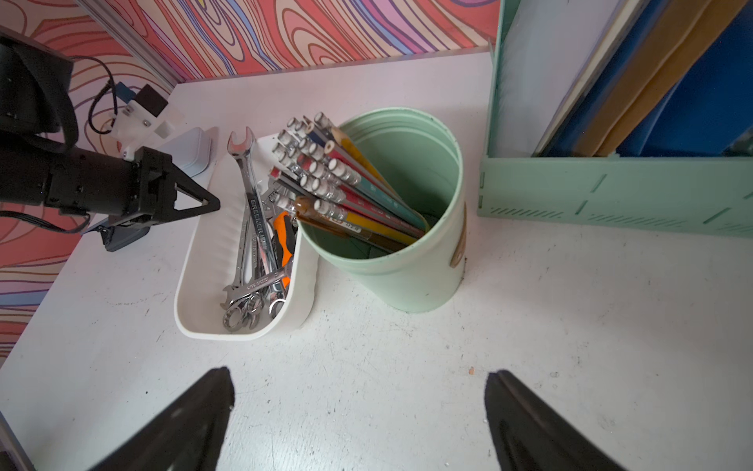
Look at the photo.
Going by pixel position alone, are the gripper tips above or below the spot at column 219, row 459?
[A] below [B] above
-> [B]
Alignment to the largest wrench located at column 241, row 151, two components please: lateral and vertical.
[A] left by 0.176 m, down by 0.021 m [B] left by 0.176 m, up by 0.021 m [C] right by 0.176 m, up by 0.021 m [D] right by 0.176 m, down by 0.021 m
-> [B]
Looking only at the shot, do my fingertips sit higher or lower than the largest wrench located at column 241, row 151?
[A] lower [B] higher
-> [A]
